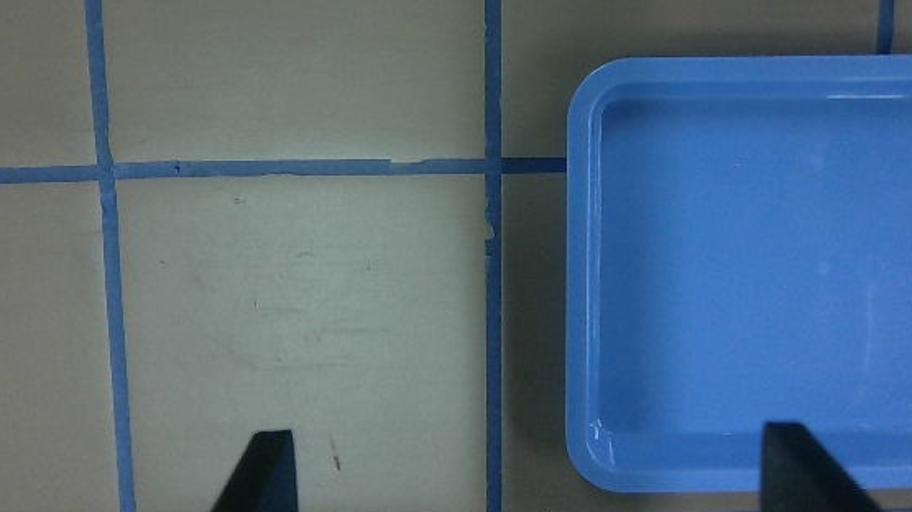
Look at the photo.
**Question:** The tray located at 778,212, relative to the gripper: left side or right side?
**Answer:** right

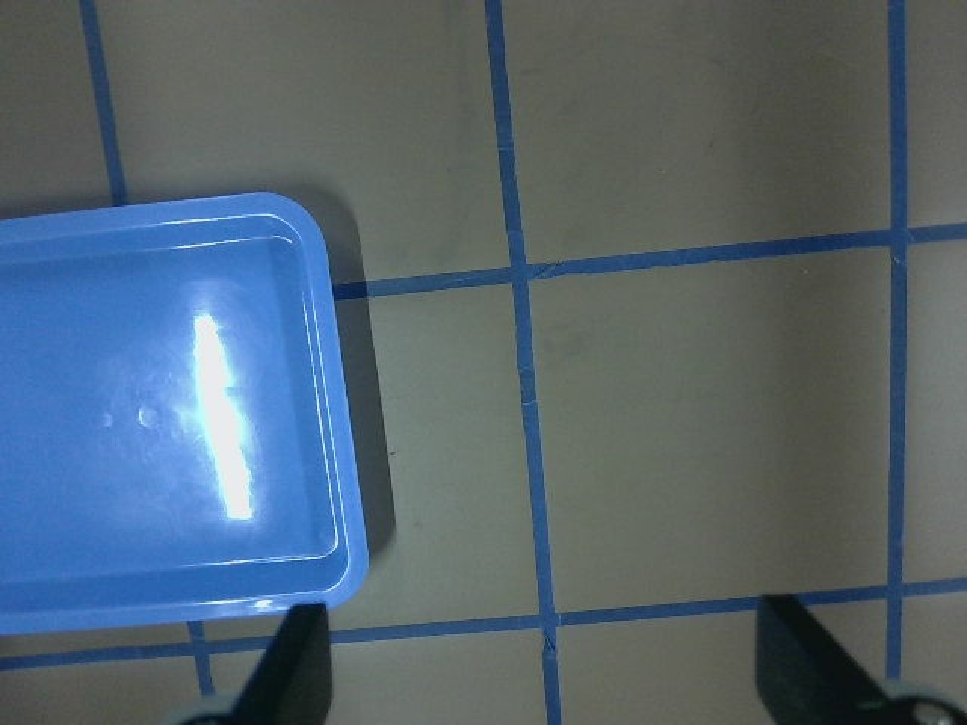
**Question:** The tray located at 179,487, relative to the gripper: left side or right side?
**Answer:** left

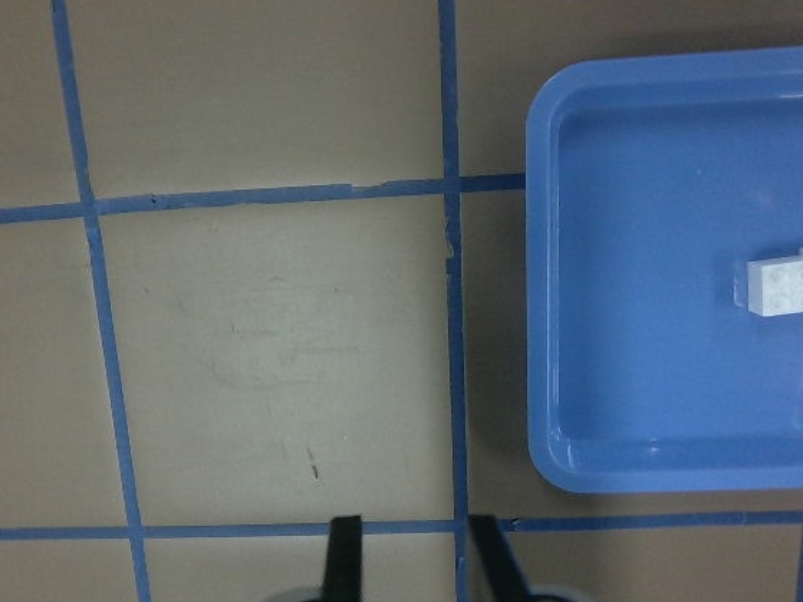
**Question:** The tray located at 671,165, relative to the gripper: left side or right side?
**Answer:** right

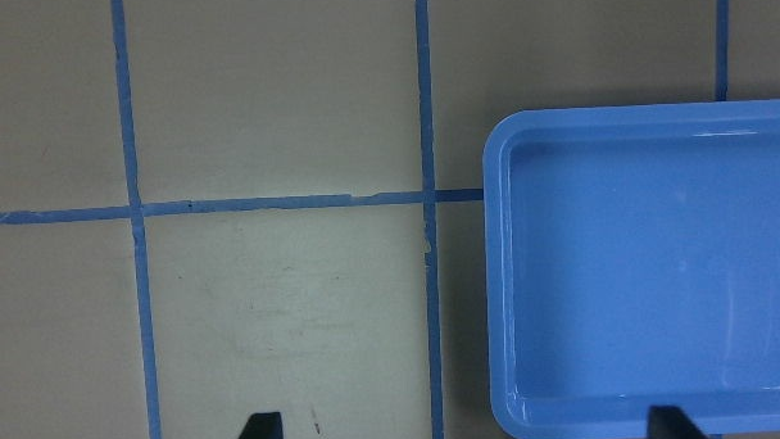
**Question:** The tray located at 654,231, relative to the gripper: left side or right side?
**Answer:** right

